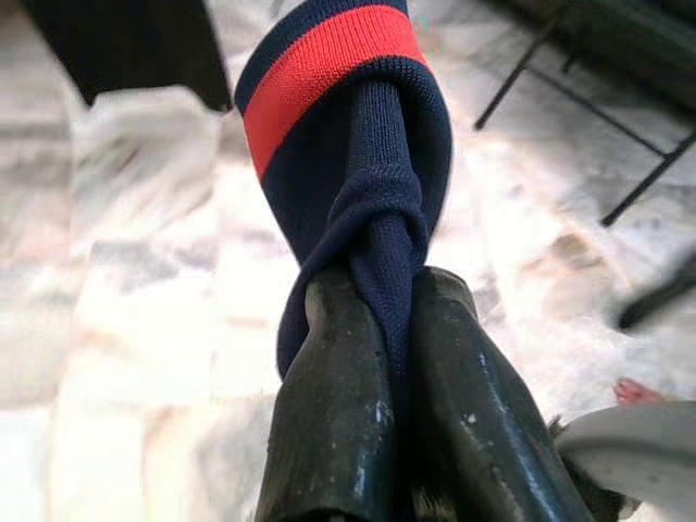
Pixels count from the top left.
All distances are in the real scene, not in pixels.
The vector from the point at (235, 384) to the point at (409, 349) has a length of 81 cm.
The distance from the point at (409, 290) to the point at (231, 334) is 84 cm.
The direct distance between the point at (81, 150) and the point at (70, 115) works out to 13 cm.
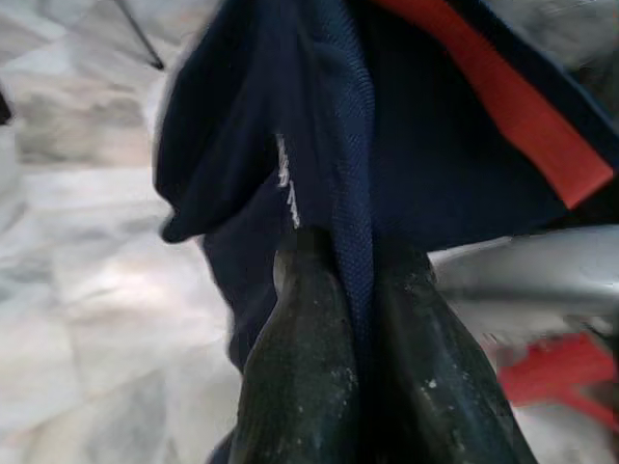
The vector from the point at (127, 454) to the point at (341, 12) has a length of 87 cm.
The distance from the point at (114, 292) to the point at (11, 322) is 19 cm.
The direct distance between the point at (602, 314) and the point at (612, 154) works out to 30 cm.
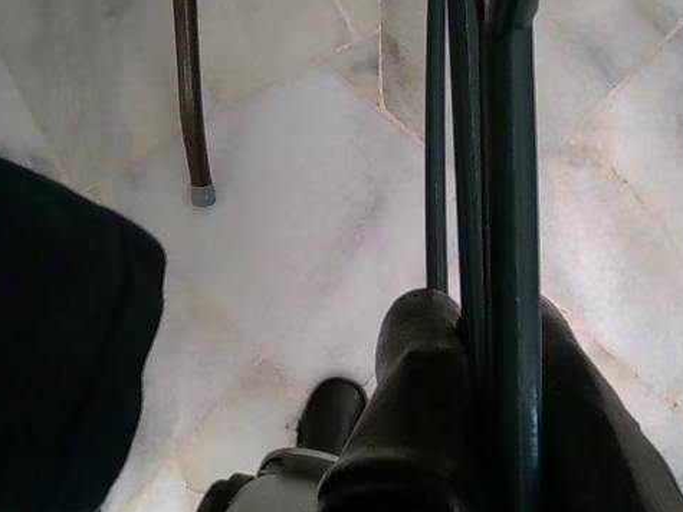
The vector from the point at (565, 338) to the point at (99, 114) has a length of 68 cm.
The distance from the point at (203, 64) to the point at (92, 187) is 18 cm.
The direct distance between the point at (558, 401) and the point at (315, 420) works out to 55 cm.
